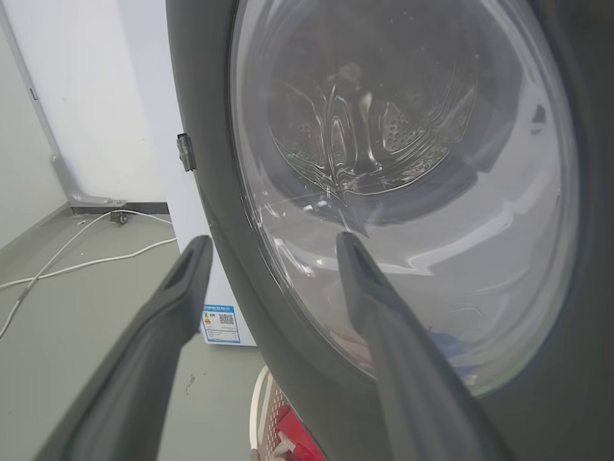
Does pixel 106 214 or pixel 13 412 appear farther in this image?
pixel 106 214

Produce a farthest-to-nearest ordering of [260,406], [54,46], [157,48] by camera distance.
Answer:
[54,46] > [260,406] > [157,48]

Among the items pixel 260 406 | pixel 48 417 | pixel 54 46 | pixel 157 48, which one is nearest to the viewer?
pixel 157 48

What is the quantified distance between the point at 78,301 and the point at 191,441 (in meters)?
0.526

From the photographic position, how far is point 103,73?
89.1 centimetres

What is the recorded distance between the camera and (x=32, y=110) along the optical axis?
934 mm

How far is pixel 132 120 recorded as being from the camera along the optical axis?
967 millimetres

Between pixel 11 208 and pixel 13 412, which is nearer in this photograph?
pixel 13 412

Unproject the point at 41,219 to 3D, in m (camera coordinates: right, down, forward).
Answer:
(-0.906, -0.035, 0.999)

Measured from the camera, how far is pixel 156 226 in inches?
43.14

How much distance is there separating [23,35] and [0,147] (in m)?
0.345

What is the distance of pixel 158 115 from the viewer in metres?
0.384

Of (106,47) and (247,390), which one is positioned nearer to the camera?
(247,390)

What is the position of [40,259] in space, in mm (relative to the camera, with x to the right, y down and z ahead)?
(-856, 95, 942)

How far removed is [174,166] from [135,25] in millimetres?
170

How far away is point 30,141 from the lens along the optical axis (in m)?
0.932

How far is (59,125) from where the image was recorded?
0.983 m

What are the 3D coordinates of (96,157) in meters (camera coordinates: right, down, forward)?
(-0.741, -0.256, 1.046)

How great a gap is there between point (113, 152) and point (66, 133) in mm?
168

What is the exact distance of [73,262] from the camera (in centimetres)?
93.3

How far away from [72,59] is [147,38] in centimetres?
80.5

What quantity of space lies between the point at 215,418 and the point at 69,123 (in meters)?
1.035

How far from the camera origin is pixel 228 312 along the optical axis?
58.4 centimetres
